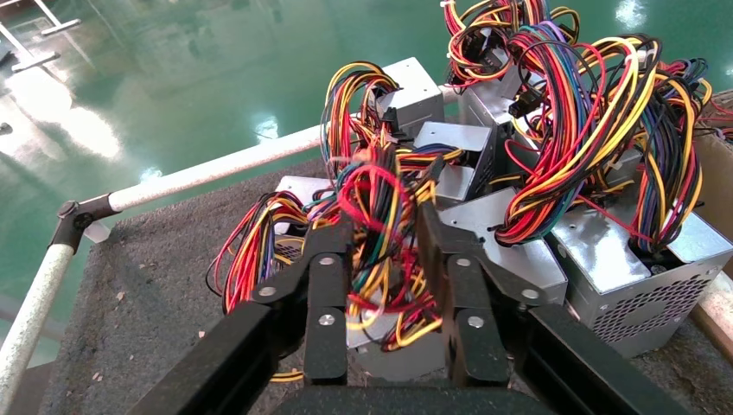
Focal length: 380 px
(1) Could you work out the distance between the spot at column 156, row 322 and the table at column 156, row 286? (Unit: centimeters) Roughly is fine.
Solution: approx. 5 cm
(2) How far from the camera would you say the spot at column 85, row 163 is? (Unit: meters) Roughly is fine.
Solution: approx. 2.23 m
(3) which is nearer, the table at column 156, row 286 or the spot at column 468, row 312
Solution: the spot at column 468, row 312
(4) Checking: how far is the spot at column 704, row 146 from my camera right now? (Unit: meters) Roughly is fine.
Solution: approx. 0.34 m
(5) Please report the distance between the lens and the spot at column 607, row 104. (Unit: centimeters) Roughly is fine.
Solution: approx. 20 cm
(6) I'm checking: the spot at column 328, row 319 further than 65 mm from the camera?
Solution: yes
